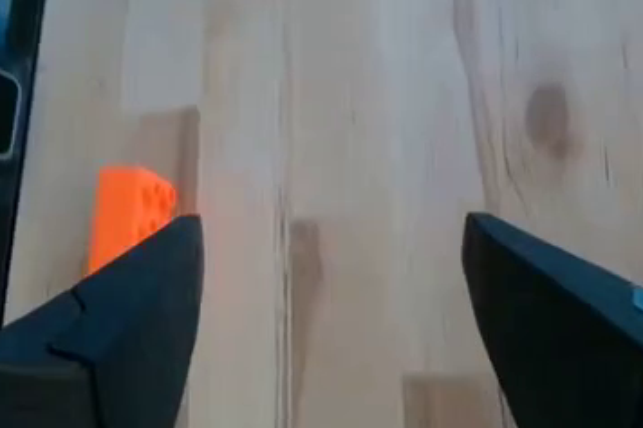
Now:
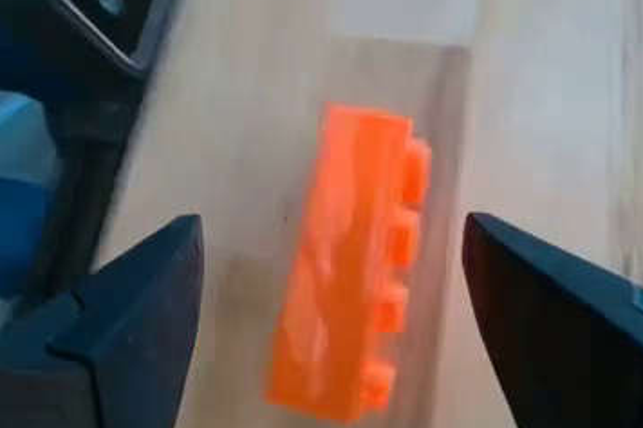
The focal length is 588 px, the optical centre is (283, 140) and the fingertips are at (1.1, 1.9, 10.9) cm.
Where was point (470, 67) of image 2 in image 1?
[199, 122]
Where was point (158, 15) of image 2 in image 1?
[20, 123]
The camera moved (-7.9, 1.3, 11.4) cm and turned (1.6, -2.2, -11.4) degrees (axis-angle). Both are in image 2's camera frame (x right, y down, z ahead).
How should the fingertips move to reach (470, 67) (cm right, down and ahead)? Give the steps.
Same point in image 1: (199, 122)
Lens distortion: small
With the camera's turn undone = (199, 122) rotated by (-1.6, 2.2, 11.4) degrees = (225, 124)
Parallax in x = 225 - 470 = -245 px
Pixels from centre = 225 - 283 = -58 px
Depth = (focal length · move right - pixels from centre · move ahead) / parallax = (588 · (-7.9) - (-58) · 11.4) / (-245) = (-4645.2 - (-661.2)) / (-245) = -3984 / (-245) = 16.3 cm
Right of the camera = (x - centre x) · depth / focal length = (470 - 283) · 16.3 / 588 = 5.2 cm
Down from the camera = (y - centre y) · depth / focal length = (67 - 140) · 16.3 / 588 = -2.0 cm
From the fingertips = (right, down, depth) - fingertips = (5.2, -2.0, 16.3) - (1.1, 1.9, 10.9) = (4.1, -3.9, 5.4) cm
Between the fingers? no
